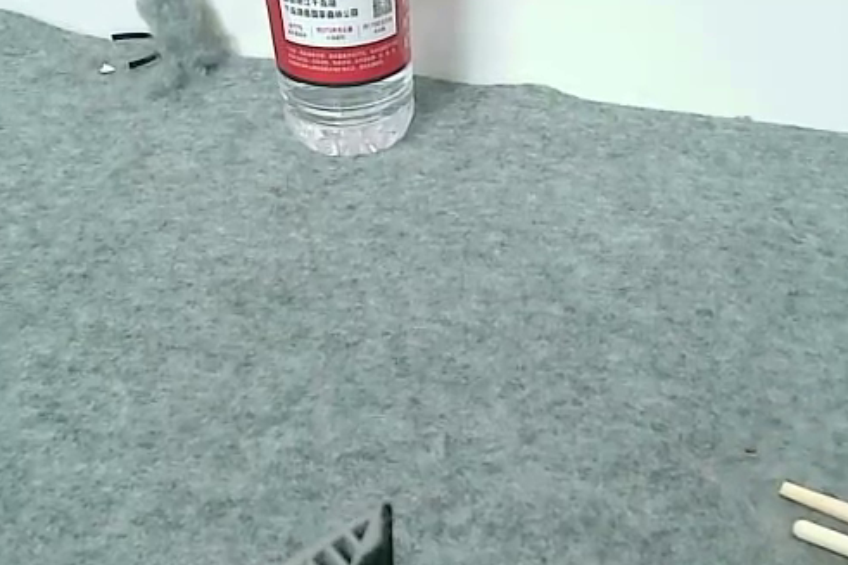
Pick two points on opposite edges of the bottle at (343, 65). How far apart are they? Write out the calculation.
True size ≈ 5.9 cm
Edge pixels: (277, 69), (412, 61)
Size in pixels = √((412 − 277)² + (69 − 61)²) = 135 px
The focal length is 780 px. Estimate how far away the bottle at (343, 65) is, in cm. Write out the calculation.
Distance = focal length × true size ÷ size in pixels = 780 × 5.9 ÷ 135 = 34.1 cm
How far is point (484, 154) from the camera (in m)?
0.364
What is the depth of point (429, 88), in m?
0.406
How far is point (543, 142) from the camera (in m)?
0.370
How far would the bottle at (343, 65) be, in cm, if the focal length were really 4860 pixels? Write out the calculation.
Distance = focal length × true size ÷ size in pixels = 4860 × 5.9 ÷ 135 = 212.4 cm
